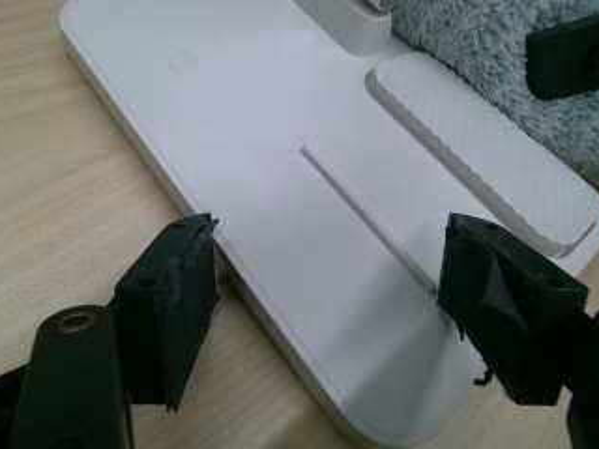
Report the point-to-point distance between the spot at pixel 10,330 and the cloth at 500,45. Close to 16.9 cm.
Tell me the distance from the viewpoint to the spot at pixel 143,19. Somewhere near 13.0 cm.
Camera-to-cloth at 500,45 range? About 14.2 cm.
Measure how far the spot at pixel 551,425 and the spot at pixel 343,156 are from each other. Somewhere around 9.1 cm.
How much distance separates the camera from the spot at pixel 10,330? 8.9 cm or so.
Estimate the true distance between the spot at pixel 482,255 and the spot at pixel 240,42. Somewhere around 10.4 cm.
